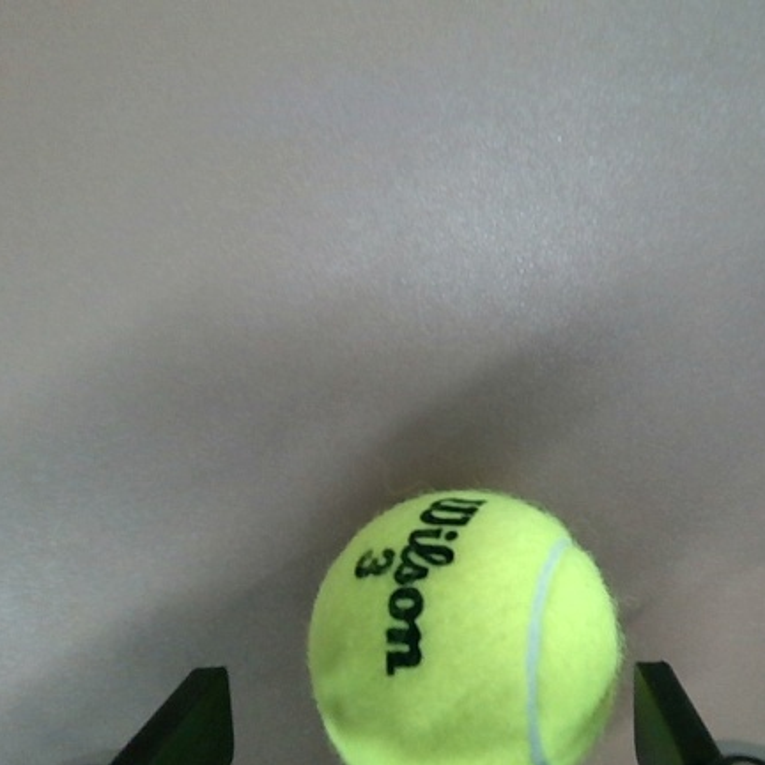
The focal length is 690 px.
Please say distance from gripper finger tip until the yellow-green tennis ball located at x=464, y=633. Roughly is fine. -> That's about 4 cm.
